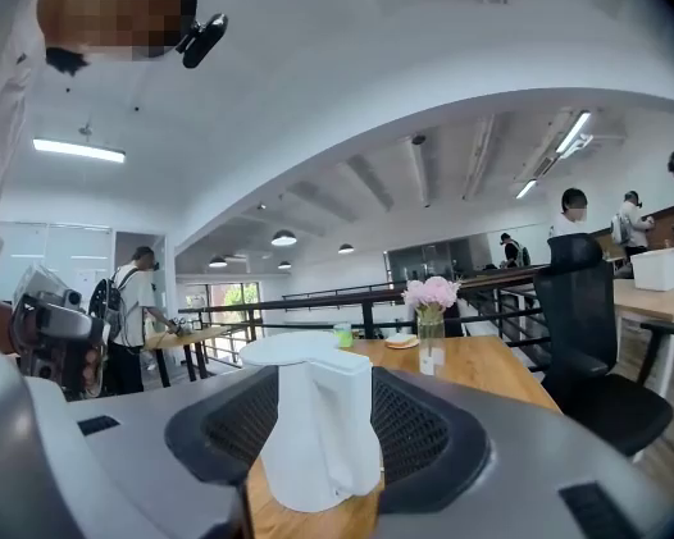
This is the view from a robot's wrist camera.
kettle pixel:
(315,426)
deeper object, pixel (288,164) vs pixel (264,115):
Pixel (264,115)
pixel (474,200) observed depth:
5.45 m
